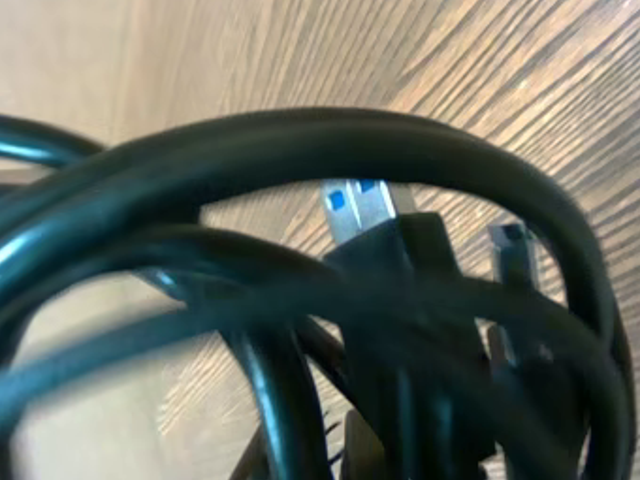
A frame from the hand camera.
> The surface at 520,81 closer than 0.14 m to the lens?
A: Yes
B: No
B: No
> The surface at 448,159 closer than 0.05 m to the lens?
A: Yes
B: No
B: No
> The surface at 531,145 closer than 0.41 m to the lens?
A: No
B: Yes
B: Yes
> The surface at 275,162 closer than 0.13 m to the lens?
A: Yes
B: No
A: Yes
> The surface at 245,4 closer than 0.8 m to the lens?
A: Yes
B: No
A: Yes
